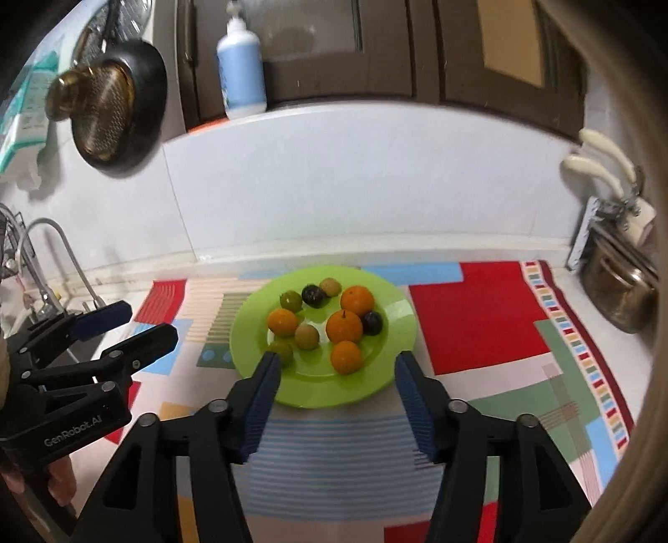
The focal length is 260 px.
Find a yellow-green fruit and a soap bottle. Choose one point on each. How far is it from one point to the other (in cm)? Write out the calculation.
Yellow-green fruit: at (307, 338), depth ≈ 26.8 cm
Soap bottle: at (249, 76), depth ≈ 22.9 cm
Gap across the image ≈ 33.1 cm
Depth gap = 26.8 - 22.9 = 3.9 cm
Straight-line distance = √(gap across the image² + depth gap²) = √(33.1² + 3.9²) = 33.3 cm
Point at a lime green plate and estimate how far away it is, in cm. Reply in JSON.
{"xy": [309, 383], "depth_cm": 23.8}
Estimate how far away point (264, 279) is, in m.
0.375
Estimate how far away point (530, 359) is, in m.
0.239
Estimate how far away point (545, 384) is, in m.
0.208
